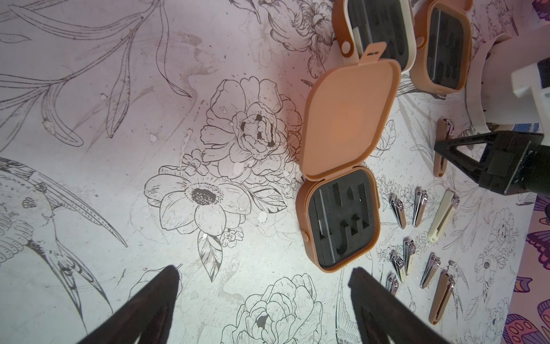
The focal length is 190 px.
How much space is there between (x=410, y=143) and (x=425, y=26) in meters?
0.15

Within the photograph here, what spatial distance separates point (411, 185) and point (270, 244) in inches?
9.64

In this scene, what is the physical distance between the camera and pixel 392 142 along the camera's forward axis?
27.9 cm

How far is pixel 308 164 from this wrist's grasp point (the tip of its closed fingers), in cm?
12.3

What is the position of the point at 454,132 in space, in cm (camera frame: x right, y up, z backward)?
(32.5, 5.9, -33.2)

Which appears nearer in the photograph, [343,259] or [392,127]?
[343,259]

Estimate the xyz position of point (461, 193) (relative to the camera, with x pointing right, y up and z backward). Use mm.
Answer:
(359, -42, -354)

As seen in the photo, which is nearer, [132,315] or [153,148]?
[132,315]

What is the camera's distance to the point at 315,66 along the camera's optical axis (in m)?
0.22

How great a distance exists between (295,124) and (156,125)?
14.0 cm

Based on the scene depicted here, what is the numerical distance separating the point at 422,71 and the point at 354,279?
0.30 meters

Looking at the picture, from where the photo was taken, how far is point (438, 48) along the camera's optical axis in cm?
27.7

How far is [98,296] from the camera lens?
165 millimetres

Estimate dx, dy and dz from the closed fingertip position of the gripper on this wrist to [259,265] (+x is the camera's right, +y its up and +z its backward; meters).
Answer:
(-0.008, -0.051, -0.122)

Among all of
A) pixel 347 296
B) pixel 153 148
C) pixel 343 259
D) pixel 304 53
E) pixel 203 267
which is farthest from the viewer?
pixel 347 296

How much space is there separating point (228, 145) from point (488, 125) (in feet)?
1.55

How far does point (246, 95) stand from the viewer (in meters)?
0.20

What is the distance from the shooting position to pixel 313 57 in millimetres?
222

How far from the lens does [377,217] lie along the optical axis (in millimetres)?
258

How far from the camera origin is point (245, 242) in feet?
0.69

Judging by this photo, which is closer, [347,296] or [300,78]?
[300,78]

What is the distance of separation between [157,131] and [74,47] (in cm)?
7.9

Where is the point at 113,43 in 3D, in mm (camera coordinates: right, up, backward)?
(-123, 96, -156)

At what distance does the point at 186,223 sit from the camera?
0.19m

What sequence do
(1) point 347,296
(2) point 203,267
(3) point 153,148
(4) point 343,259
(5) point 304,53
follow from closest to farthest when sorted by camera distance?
(3) point 153,148 < (2) point 203,267 < (5) point 304,53 < (4) point 343,259 < (1) point 347,296

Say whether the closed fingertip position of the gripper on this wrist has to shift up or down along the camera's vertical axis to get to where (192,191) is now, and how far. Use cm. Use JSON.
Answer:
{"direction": "up", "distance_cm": 3.1}

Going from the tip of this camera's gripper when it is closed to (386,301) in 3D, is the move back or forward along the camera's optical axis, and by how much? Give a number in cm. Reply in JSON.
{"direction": "back", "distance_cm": 2.4}
